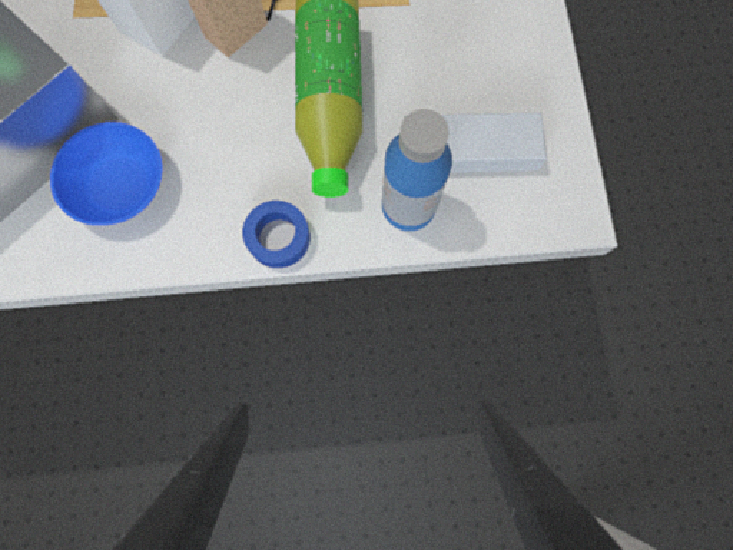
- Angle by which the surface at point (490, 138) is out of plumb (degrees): 90°
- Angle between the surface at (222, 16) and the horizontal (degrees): 90°
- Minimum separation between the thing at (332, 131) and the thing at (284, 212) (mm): 17 mm
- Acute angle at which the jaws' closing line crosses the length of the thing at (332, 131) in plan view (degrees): 89°
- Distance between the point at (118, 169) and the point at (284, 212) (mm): 154 mm
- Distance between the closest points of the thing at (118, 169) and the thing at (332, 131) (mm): 111 mm
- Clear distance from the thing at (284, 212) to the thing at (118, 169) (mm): 74 mm
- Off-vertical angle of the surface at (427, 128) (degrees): 90°
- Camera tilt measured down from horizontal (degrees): 77°
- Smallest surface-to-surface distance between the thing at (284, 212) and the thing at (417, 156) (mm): 63 mm
